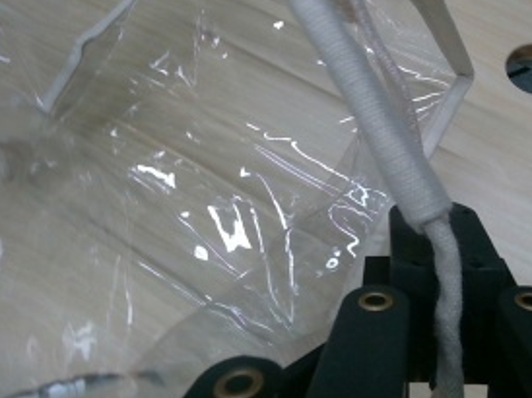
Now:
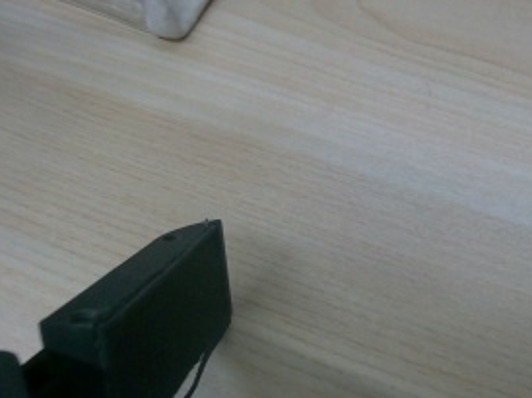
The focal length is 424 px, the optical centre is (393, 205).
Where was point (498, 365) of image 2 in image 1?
out of view
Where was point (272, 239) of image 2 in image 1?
out of view
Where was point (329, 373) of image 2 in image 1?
out of view
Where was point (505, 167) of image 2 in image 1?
out of view
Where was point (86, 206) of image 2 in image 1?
out of view
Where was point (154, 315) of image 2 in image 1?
on the gripper
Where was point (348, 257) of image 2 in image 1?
out of view
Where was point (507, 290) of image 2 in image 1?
out of view
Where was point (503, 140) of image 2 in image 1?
out of view
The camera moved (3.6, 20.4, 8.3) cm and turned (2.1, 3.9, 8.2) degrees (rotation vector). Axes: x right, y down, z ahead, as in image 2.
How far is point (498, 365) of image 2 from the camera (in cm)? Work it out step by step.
Same point in image 1: out of view, so can't triangulate
Estimated depth ≈ 9.2 cm
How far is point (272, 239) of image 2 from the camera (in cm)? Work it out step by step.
Same point in image 1: out of view, so can't triangulate
Estimated depth ≈ 10.5 cm
